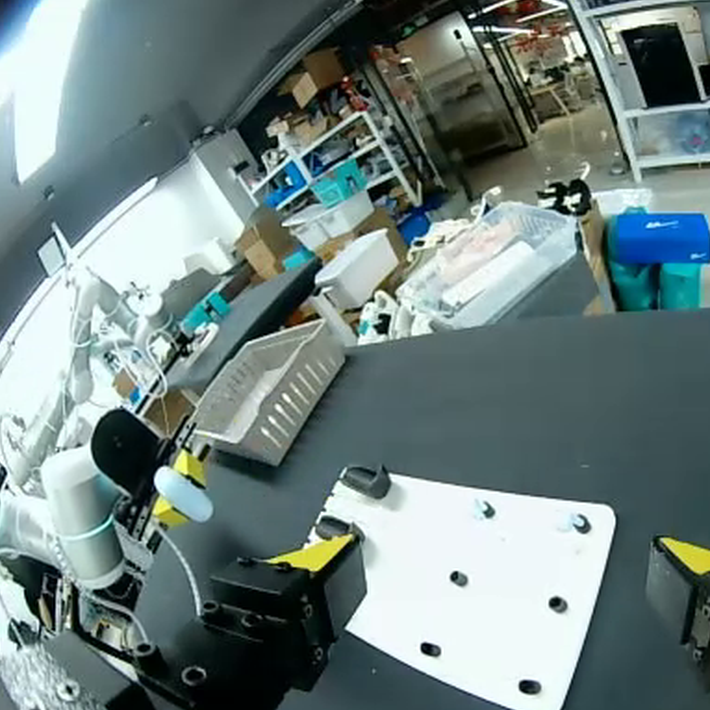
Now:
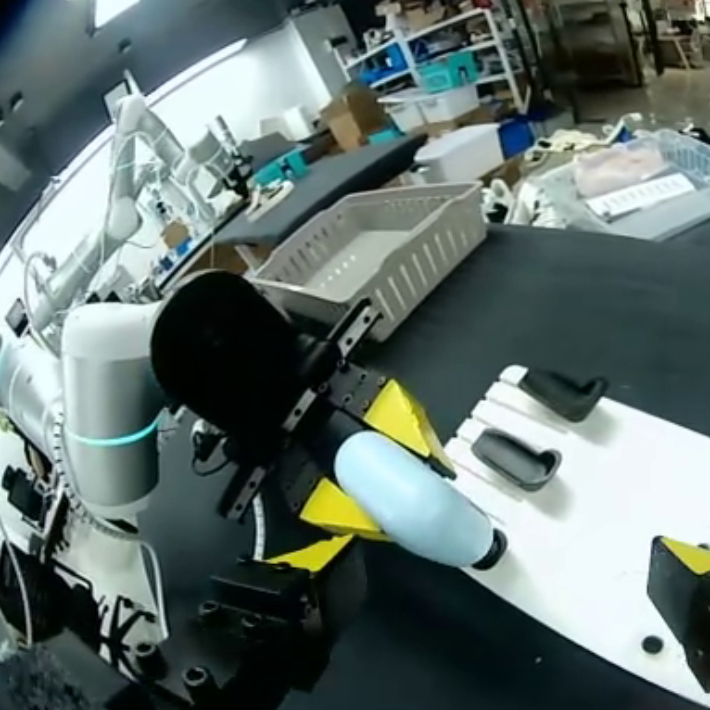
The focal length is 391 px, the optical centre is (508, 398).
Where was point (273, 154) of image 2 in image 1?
[198, 295]
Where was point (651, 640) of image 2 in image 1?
[428, 646]
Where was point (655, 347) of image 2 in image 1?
[444, 425]
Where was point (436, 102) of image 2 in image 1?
[333, 217]
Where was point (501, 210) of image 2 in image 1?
[385, 319]
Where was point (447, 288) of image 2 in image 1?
[317, 412]
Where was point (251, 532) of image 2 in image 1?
hidden
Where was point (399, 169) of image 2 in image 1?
[302, 297]
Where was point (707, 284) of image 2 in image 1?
[493, 356]
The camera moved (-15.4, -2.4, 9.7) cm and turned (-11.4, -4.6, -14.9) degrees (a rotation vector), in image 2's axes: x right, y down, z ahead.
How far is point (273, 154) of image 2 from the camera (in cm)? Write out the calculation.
Match in image 1: (198, 295)
Lens distortion: too large to triangulate
Depth by eye ≈ 295.8 cm
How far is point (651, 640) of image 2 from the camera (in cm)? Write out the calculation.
Match in image 1: (428, 646)
Lens distortion: too large to triangulate
Depth by eye ≈ 17.7 cm
